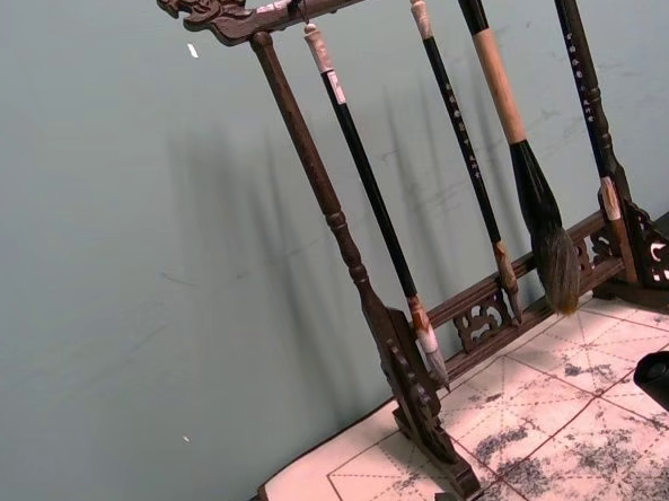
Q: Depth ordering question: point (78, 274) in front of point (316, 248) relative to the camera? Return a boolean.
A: True
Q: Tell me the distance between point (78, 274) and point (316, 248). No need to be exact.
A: Around 19 cm.
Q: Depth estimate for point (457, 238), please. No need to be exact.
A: Around 44 cm.
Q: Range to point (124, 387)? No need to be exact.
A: Around 36 cm.
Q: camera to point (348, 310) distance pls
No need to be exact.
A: Around 41 cm.
